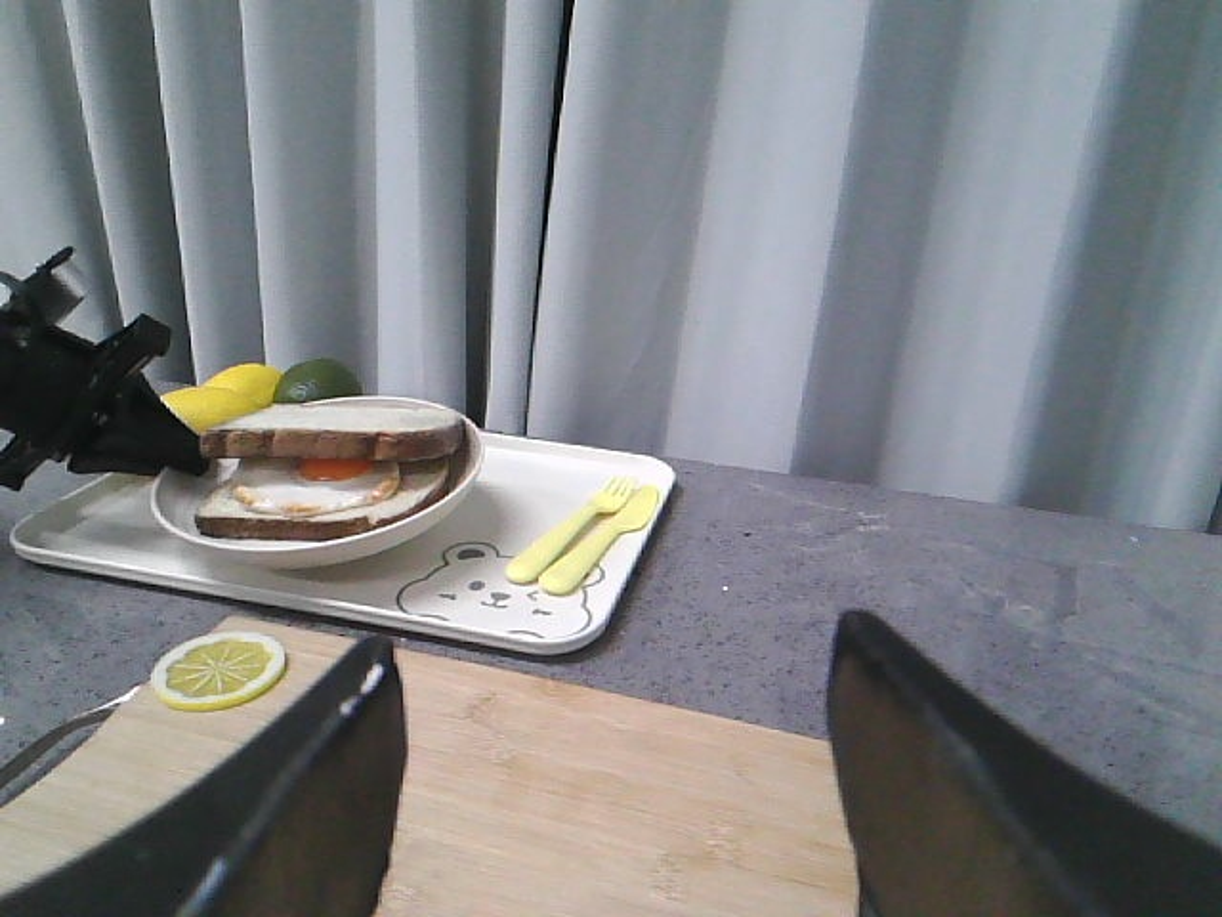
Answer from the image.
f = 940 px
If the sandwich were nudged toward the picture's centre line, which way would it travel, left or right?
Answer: Right
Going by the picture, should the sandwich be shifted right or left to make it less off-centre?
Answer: Right
